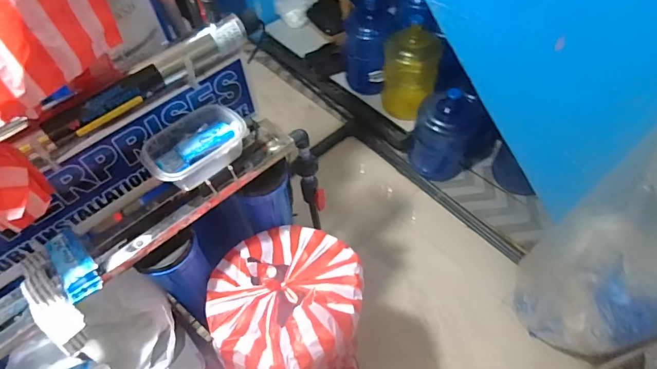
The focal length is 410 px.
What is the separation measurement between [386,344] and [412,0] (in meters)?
1.526

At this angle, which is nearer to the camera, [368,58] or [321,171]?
[368,58]

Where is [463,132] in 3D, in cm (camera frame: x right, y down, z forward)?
(60.5, -23.3, 182.1)

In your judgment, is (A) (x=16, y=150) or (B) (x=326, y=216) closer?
(A) (x=16, y=150)

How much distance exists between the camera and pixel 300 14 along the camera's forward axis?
94.34 inches

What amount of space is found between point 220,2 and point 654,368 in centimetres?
244.1

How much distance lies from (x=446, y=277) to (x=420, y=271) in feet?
0.341

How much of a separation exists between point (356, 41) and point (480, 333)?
1.411 meters

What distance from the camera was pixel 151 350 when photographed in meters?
0.819

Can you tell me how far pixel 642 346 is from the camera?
1.153m

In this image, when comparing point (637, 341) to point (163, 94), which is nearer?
point (163, 94)

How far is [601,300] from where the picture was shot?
3.910 ft

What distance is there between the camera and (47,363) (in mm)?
784

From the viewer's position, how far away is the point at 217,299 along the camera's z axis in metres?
0.867

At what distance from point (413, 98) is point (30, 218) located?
5.746 feet

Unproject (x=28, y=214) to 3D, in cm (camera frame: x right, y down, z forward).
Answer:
(-42.9, 4.3, 58.3)

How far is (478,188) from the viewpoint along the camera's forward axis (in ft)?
6.459

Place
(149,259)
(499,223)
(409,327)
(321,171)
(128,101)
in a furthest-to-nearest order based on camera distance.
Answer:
(321,171)
(499,223)
(409,327)
(149,259)
(128,101)

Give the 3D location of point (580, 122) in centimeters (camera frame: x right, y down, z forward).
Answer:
(75.5, -18.6, 122.3)

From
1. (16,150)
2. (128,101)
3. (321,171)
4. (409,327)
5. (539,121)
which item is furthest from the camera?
(321,171)

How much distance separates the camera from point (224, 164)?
2.481ft

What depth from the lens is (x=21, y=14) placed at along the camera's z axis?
456 mm

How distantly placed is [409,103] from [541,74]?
2.808ft
